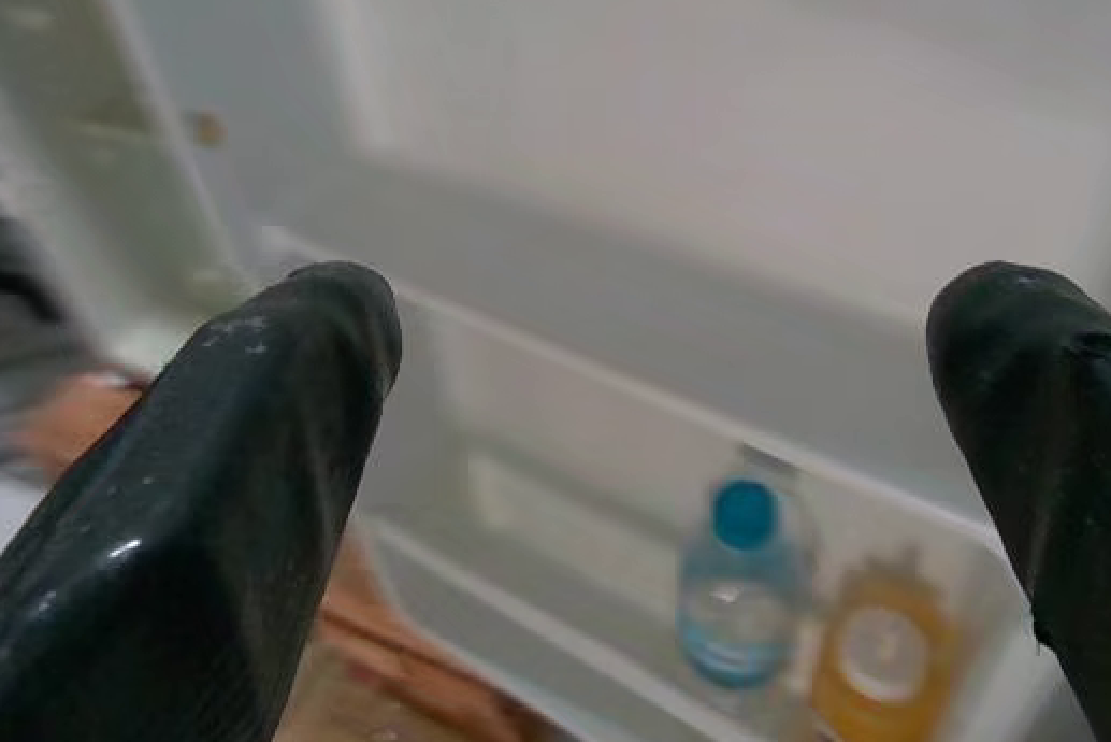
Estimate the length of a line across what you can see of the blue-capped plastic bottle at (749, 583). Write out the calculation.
Physical size ≈ 6.2 cm
Opposite edges: (679, 580), (801, 586)
Apparent size = √((801 - 679)² + (586 - 580)²) = 122 px
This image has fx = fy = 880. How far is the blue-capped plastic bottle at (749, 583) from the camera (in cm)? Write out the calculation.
Depth = focal length × physical size / apparent size = 880 × 6.2 / 122 = 44.7 cm
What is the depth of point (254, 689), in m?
0.068
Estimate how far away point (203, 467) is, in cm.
6.1
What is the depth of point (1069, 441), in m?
0.075
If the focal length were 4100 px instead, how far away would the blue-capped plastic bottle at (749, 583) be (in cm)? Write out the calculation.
Depth = focal length × physical size / apparent size = 4100 × 6.2 / 122 = 208.4 cm
